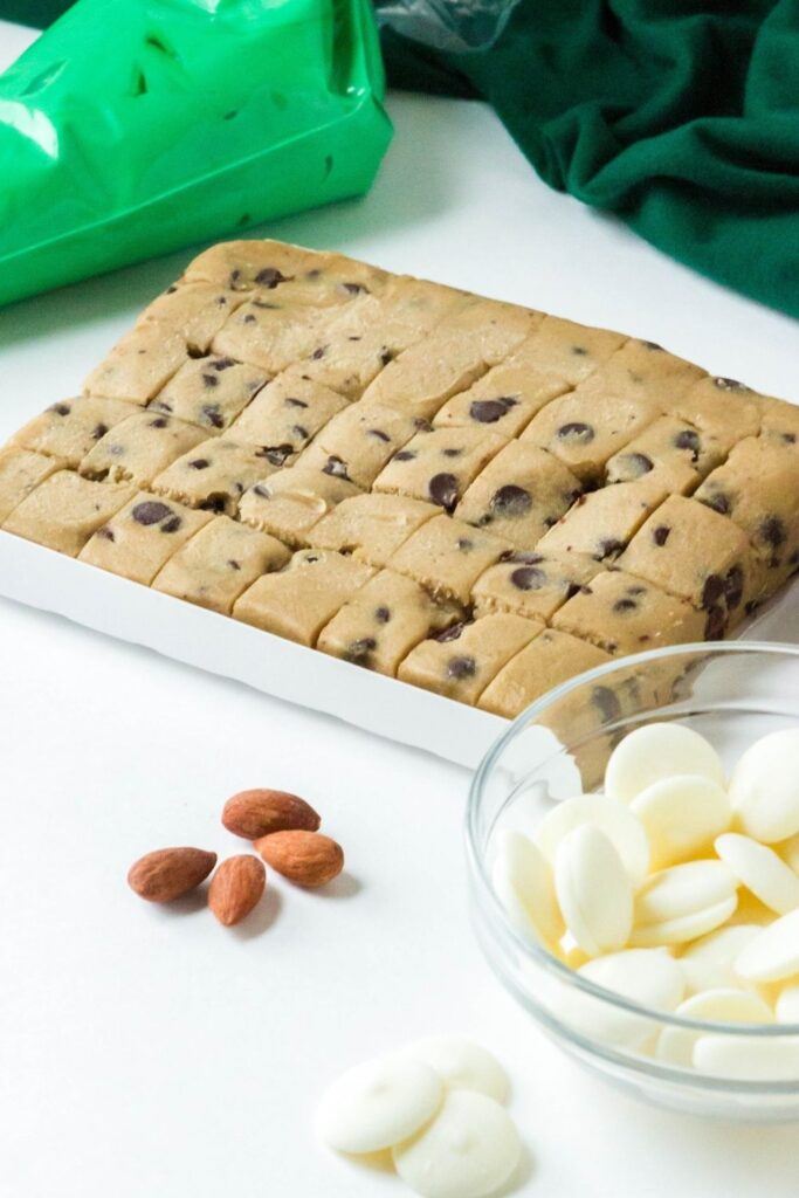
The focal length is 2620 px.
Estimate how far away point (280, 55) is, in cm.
87.7
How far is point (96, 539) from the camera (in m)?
0.70
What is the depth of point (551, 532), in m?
0.70
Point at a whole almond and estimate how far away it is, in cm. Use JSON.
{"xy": [267, 813], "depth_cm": 64.4}
